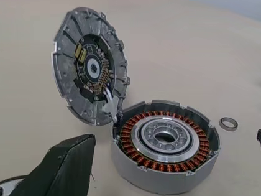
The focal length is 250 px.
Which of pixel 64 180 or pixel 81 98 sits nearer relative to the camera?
pixel 64 180

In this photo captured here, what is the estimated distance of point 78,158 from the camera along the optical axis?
0.084 metres

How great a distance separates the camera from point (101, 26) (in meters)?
0.196

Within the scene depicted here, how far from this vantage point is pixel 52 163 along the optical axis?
0.072 meters

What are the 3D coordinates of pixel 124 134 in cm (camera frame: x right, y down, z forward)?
(-0.4, 2.9, 19.3)

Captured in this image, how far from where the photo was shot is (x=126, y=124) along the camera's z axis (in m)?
0.203

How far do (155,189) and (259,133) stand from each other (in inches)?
3.79

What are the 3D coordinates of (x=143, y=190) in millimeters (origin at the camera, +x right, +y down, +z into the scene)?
(10, 70, 183)

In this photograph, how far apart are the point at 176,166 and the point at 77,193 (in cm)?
10.1

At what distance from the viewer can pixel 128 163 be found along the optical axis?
170 millimetres

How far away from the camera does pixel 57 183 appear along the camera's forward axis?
0.066m

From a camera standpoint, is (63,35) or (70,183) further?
(63,35)

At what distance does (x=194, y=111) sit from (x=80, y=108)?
9.7 centimetres

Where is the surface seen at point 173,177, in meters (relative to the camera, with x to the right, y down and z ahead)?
(0.029, 0.054, 0.162)

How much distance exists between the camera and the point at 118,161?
0.186 m

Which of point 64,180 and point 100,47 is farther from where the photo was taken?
point 100,47

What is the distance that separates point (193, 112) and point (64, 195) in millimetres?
160

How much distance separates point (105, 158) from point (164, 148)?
0.053m

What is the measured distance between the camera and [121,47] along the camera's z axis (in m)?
0.212

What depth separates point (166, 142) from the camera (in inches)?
7.71

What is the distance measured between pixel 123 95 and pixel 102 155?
53 millimetres
